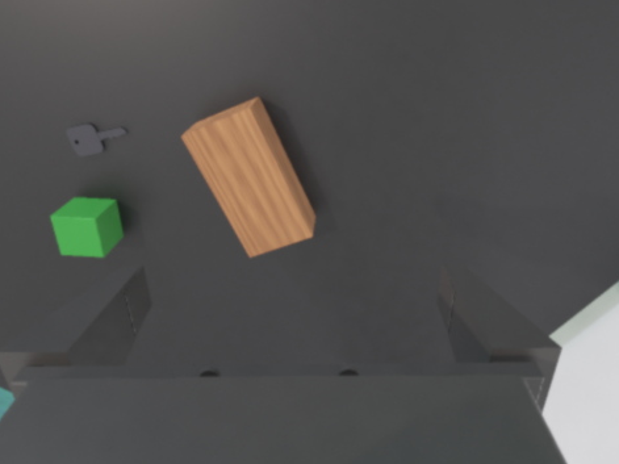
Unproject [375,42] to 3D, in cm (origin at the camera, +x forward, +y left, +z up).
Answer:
(34.3, -5.1, 14.7)

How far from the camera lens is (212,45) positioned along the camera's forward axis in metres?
0.355

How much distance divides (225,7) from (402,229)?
0.791ft

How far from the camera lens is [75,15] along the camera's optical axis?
0.354m

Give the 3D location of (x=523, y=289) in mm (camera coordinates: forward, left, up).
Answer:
(443, -215, -58)

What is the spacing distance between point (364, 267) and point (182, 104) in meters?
0.225

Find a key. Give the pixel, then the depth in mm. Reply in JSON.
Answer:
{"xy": [91, 138], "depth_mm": 400}

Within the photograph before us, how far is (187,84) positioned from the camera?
0.373m

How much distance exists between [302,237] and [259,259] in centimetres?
7.9

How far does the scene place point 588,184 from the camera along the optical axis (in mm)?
383

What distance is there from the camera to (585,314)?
0.482 meters

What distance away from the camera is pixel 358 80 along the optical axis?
358 millimetres

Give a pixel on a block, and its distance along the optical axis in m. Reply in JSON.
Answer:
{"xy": [251, 178], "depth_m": 0.368}

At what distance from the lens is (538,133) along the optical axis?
1.198ft

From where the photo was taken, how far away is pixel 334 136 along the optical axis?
383 millimetres

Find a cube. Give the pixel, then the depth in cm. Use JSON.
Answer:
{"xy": [87, 226], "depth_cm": 40.3}

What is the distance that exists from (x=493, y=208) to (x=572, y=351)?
20.1 centimetres
